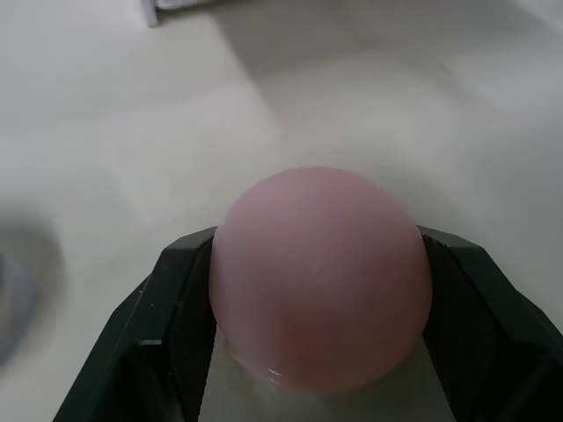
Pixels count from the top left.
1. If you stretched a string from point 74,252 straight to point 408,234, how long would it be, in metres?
around 0.098 m
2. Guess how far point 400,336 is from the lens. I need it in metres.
around 0.071 m
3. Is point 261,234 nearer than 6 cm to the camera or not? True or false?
false
